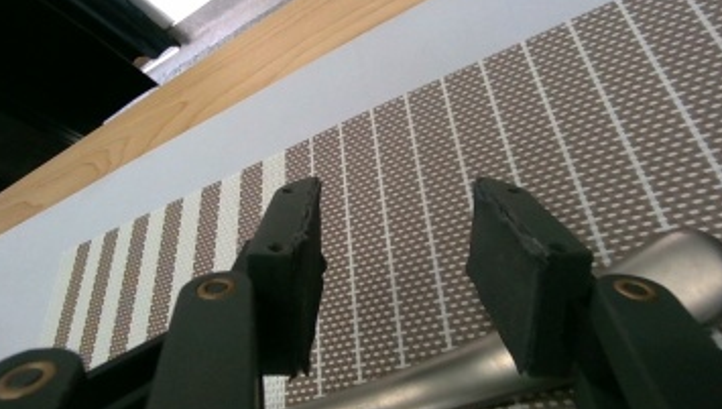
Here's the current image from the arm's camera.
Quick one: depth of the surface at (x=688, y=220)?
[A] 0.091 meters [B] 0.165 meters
A
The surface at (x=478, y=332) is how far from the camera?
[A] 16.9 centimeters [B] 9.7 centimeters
B
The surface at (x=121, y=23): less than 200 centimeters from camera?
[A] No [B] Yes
B
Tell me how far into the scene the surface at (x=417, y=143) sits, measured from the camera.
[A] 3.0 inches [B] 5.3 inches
B
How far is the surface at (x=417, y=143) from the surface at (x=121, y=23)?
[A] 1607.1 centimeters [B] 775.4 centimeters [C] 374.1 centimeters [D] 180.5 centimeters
D
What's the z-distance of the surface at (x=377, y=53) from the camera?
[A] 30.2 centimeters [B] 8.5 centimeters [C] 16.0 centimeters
C
